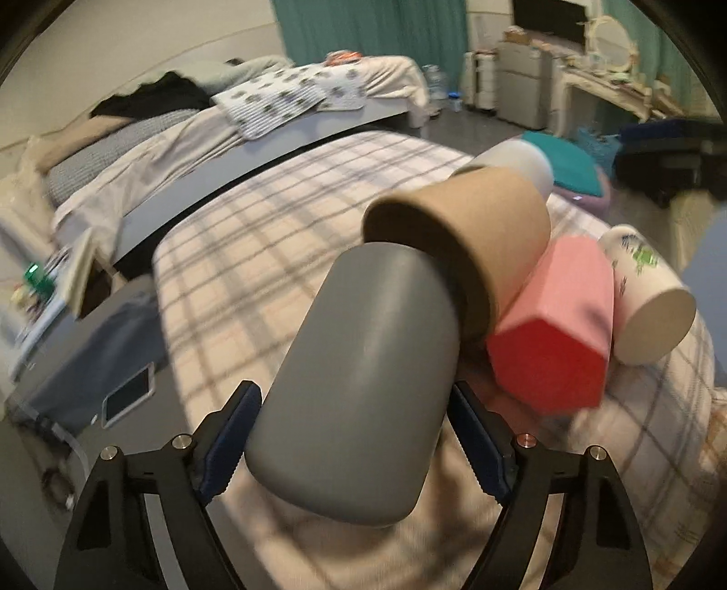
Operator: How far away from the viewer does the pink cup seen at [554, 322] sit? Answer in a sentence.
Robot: From where the picture was taken, the pink cup seen at [554, 322] is about 8.8 cm away.
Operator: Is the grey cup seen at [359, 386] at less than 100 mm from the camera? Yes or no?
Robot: yes
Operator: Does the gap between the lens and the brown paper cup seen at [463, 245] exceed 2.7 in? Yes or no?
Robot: yes
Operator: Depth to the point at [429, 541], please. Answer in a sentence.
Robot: The point at [429, 541] lies at roughly 8.8 cm from the camera.
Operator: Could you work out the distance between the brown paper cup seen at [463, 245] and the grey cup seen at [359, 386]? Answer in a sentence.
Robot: The brown paper cup seen at [463, 245] and the grey cup seen at [359, 386] are 6.2 cm apart.
